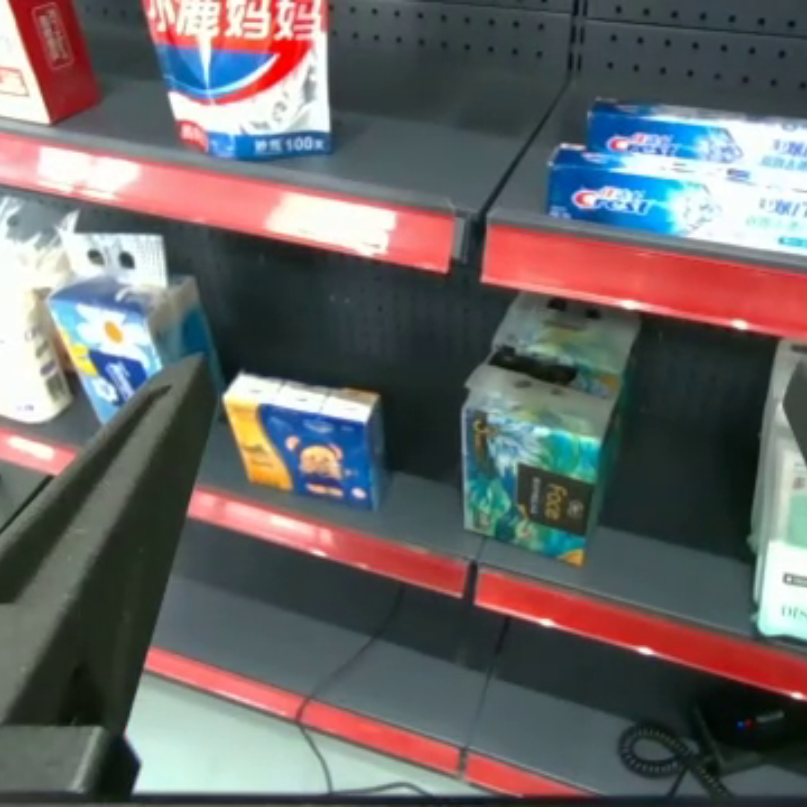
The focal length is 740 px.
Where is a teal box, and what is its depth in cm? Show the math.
Position in the image: (133, 328)
Edges: (72, 356), (205, 317)
Size in the image = √((205 - 72)² + (356 - 317)²) = 139 px
Actual size ≈ 15.1 cm
Depth = focal length × actual size / size in the image = 740 × 15.1 / 139 = 80.4 cm
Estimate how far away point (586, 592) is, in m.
0.735
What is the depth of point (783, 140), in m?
0.514
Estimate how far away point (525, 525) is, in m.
0.743
